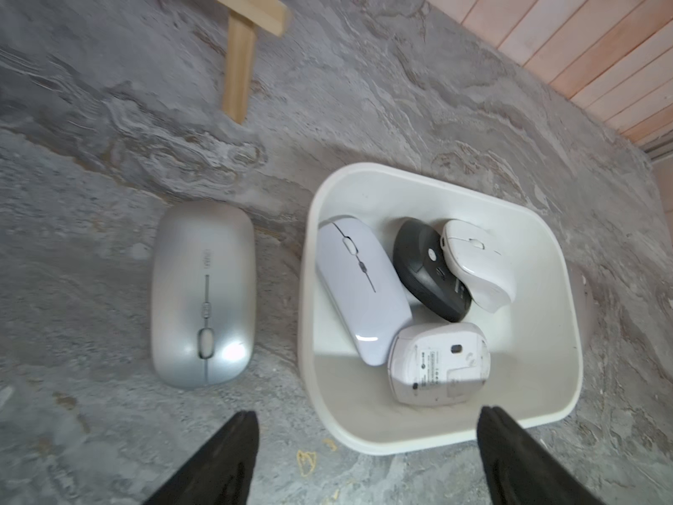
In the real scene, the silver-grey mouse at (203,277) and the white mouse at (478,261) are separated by 7.9 in, point to point.
